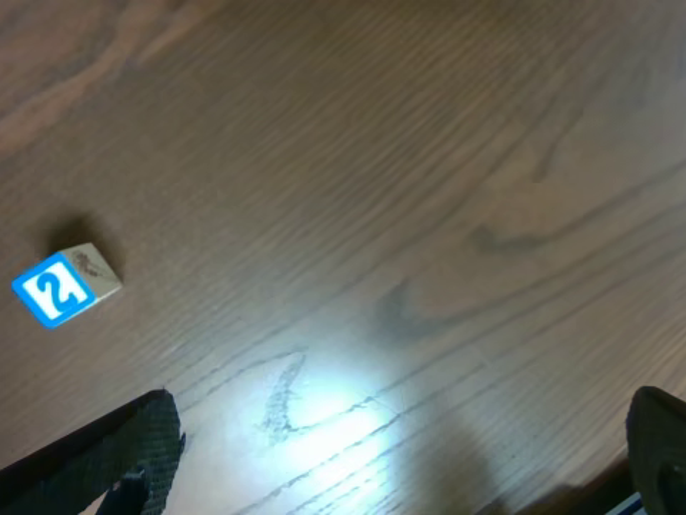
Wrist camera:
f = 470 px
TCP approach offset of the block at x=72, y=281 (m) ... 0.129
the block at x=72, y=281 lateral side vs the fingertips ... left
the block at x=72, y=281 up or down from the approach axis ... down
